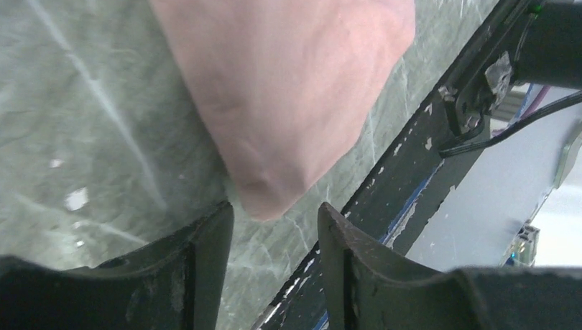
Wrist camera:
Of the surface at column 224, row 72 and the surface at column 154, row 287, the shallower in depth is the surface at column 154, row 287.
Along the camera's viewing axis, the surface at column 6, row 31 is 84 millimeters out.
From where the picture was taken, the surface at column 327, row 195 is about 196 millimeters away.
The distance between the lens and the surface at column 165, row 301 is 68 millimeters.
The surface at column 438, row 178 has a depth from the camera of 278 millimeters.
The range from the camera to the surface at column 565, row 278 is 34 millimeters.
Measured in 3D, the distance from the surface at column 6, row 31 to the surface at column 327, row 195 is 161 millimeters.
